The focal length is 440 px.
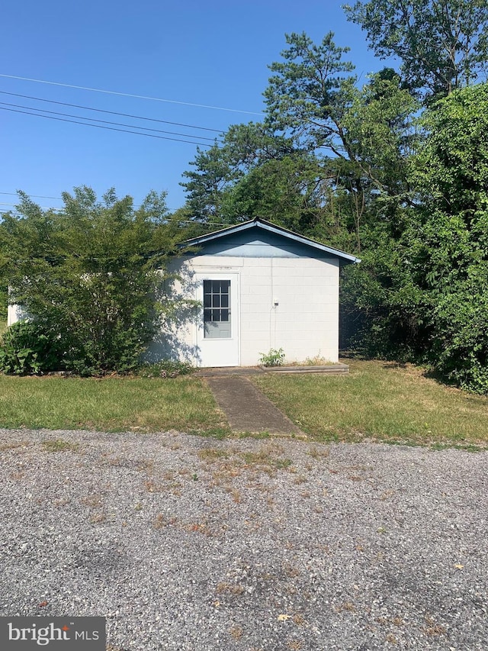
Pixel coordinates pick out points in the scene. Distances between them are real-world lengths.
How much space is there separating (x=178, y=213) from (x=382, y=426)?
6.16 m

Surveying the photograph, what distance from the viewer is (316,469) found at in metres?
4.32

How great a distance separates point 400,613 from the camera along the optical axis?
2.35m

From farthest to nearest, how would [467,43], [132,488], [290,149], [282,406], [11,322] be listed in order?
[290,149] → [467,43] → [11,322] → [282,406] → [132,488]

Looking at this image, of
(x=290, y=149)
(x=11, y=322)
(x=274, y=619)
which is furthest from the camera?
(x=290, y=149)

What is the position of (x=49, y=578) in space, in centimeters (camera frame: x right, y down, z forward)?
(-115, 148, 259)

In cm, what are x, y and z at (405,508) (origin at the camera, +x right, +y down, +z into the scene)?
(130, 148, 356)

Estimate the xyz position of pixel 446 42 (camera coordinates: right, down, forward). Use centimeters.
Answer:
(777, -1086, 1689)

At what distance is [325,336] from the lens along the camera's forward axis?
1065 cm

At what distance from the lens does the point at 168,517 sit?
3344mm

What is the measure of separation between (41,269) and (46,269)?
0.09 metres

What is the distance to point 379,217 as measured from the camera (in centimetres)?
1395

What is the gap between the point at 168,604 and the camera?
2.39m

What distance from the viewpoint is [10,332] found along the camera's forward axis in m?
9.21

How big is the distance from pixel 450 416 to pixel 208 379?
4.50 m

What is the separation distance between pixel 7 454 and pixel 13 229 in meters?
6.13

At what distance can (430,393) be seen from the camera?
26.4 ft

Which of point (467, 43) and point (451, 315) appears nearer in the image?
point (451, 315)

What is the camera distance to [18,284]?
852cm

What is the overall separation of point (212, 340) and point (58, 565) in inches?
293

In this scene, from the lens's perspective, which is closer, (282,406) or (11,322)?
(282,406)

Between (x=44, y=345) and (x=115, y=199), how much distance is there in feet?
11.8
